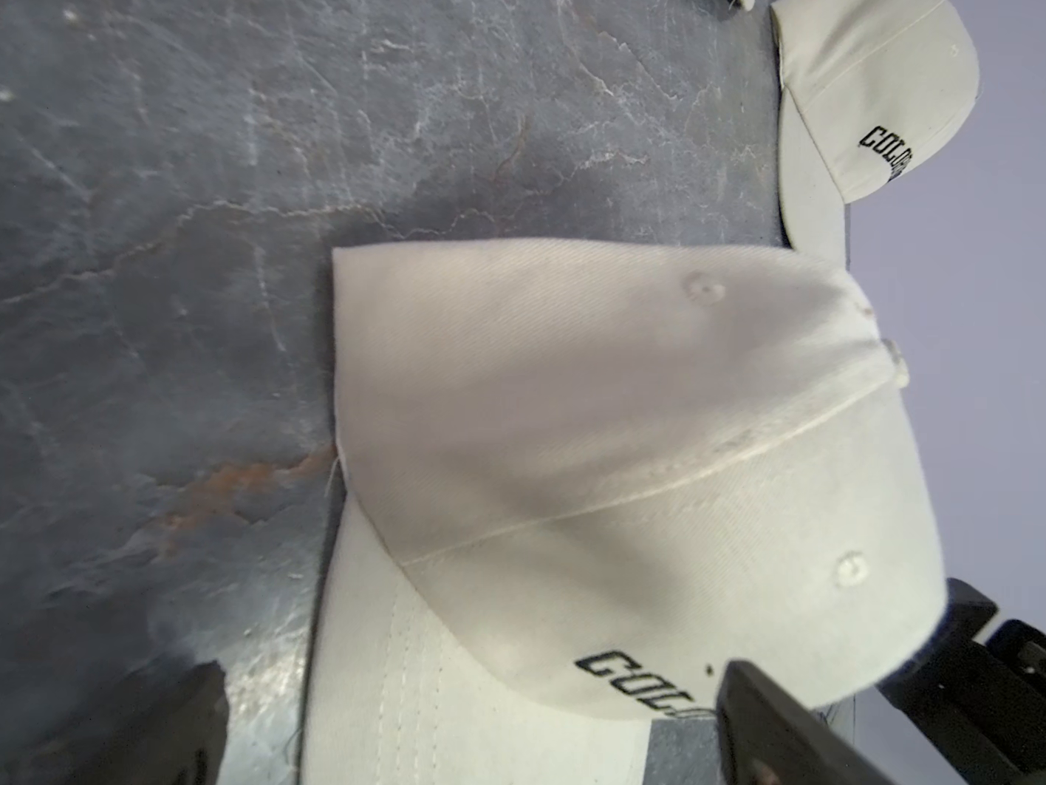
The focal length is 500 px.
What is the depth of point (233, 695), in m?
0.106
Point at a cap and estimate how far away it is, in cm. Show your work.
Location: (880, 74)
Edges: (780, 120), (970, 110)
Span in the image = sqrt((970 - 780)**2 + (120 - 110)**2) = 190 px
Physical span ~ 13.8 cm
Distance = focal length * physical span / span in the image = 500 * 13.8 / 190 = 36.3 cm
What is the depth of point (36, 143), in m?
0.083
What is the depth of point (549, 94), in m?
0.178
